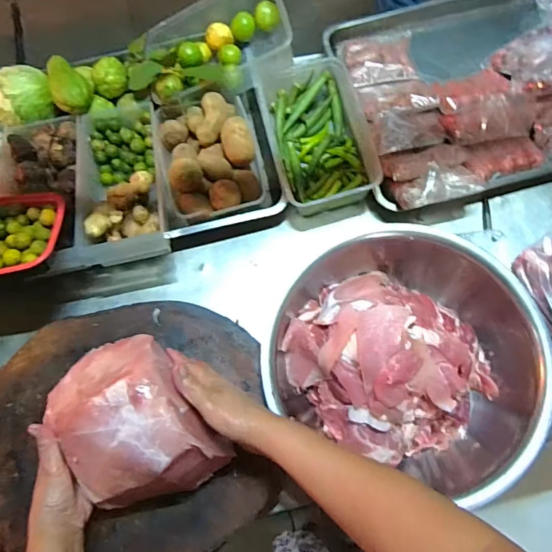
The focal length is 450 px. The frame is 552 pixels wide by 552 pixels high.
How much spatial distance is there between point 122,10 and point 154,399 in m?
1.909

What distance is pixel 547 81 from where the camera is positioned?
73.4 centimetres

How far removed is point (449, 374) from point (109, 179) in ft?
2.049

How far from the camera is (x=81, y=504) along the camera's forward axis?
1.653 feet

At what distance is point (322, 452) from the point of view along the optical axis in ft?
1.399

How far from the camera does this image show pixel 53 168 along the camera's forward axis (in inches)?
29.92

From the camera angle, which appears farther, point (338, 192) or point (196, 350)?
point (338, 192)

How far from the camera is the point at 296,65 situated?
0.779 meters

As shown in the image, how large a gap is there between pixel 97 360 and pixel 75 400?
5.6cm

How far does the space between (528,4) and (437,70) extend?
0.195 m

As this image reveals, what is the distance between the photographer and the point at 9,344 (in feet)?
2.486

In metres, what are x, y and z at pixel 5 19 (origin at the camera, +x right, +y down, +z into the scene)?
(-1.216, -1.154, 2.032)

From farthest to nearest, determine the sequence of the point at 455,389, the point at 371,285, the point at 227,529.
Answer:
the point at 371,285 > the point at 455,389 > the point at 227,529

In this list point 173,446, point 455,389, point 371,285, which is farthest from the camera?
point 371,285

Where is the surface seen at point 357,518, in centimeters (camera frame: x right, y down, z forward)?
(7.3, 21.5, 40.0)

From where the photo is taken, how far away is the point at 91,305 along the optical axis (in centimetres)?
76.4

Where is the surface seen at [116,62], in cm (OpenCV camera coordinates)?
(-27.6, -37.1, 78.4)

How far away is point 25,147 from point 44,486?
0.548 meters

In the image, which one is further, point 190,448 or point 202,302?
point 202,302

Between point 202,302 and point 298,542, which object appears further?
point 202,302

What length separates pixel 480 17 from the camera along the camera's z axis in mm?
849

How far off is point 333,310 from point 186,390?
0.859 ft

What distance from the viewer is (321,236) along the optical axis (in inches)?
30.36
